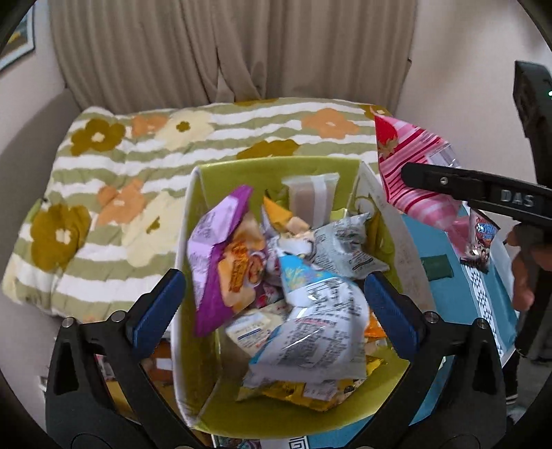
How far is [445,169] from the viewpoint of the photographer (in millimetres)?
114

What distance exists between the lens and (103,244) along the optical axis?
49.3 cm

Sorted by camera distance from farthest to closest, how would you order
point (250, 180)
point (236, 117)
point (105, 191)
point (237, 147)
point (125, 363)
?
point (236, 117)
point (237, 147)
point (105, 191)
point (250, 180)
point (125, 363)

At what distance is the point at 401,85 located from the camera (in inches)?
40.43

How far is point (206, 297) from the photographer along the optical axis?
164 mm

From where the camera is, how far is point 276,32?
0.826 metres

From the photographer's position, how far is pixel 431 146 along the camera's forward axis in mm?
129

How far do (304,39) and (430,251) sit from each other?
1146 millimetres

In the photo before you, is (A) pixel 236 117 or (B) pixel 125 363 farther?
(A) pixel 236 117

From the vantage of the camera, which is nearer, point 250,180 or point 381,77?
point 250,180

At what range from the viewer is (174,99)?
104.2cm

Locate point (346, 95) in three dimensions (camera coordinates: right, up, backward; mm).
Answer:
(465, 776, -1190)

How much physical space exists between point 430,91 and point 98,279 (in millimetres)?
1695

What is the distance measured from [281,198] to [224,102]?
1008 mm

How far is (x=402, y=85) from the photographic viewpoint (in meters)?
1.026

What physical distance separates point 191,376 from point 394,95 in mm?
1590

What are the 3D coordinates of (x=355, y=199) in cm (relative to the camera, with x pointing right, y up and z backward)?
(13.2, 2.3, -33.4)

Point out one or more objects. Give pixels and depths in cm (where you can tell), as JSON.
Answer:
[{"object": "blue-and-white packet", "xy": [317, 325]}, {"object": "green-lined storage box", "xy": [276, 170], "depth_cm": 29.4}, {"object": "purple packet", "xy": [220, 249], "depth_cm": 17.8}]
